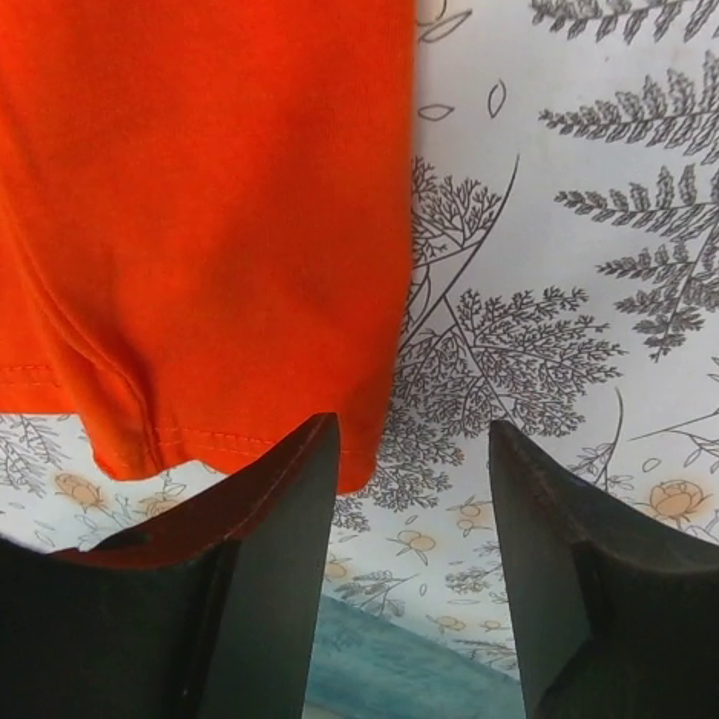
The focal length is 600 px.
Should the TCP slide left or right to align with the fabric near (175, 160)?
left
